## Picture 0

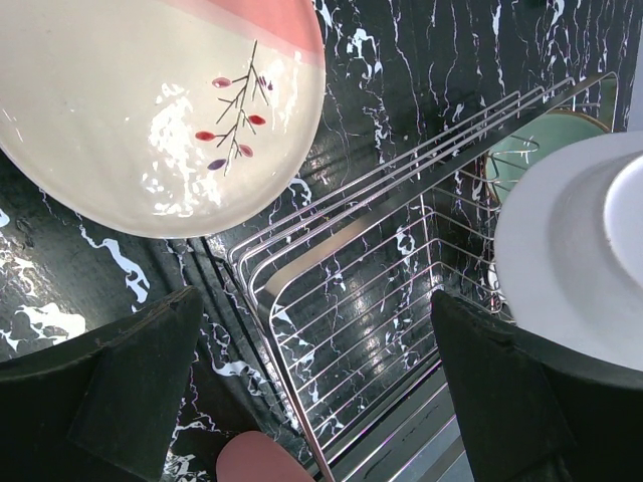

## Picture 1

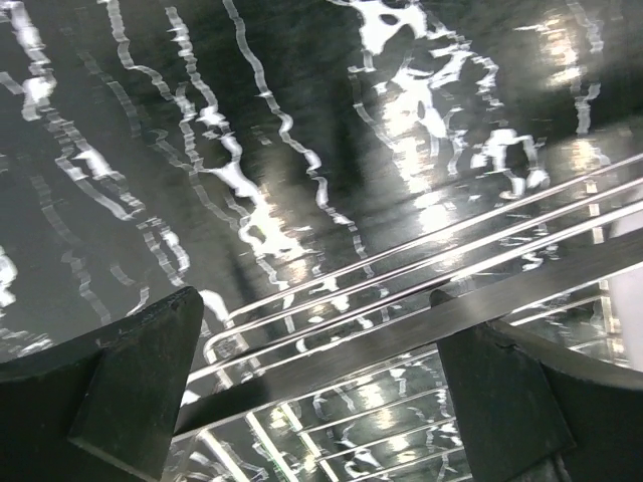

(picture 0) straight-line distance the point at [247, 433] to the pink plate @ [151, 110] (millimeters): 291
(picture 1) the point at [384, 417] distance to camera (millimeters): 281
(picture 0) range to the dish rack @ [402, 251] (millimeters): 426
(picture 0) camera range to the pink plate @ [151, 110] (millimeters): 238
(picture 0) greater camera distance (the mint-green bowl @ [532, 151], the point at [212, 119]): mint-green bowl @ [532, 151]
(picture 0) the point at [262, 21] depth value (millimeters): 260
